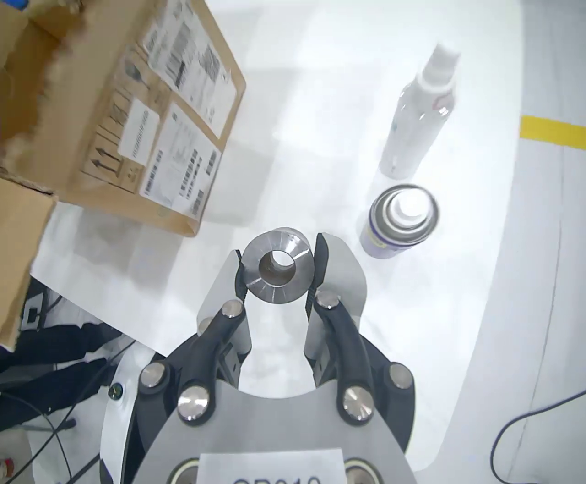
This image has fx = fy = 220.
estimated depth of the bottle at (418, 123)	15.4 cm.
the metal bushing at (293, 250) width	3.6 cm.
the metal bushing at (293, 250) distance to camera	11.2 cm.
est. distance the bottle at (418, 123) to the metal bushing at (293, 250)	14.0 cm.
